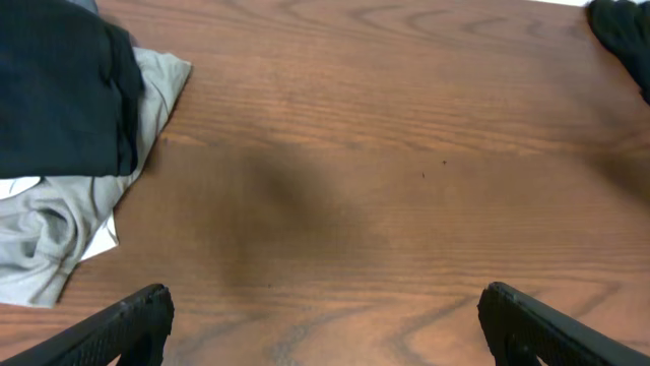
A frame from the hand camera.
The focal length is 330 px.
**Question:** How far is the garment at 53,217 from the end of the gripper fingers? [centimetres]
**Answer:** 27.3 cm.

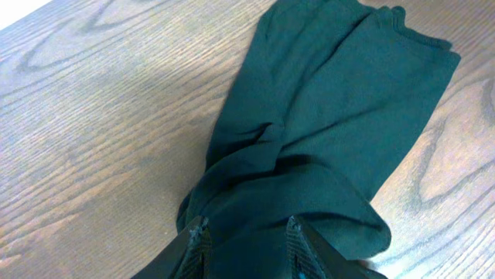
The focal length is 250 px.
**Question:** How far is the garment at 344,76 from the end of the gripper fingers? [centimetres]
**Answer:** 27.4 cm.

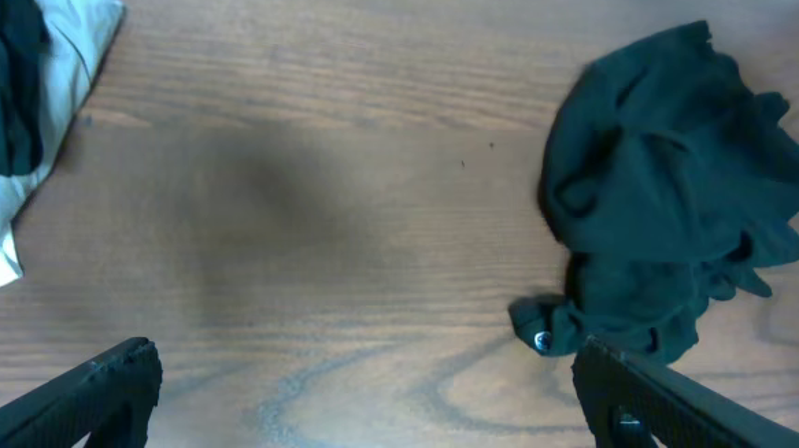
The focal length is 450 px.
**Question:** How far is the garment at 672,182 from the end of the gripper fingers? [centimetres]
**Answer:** 39.4 cm.

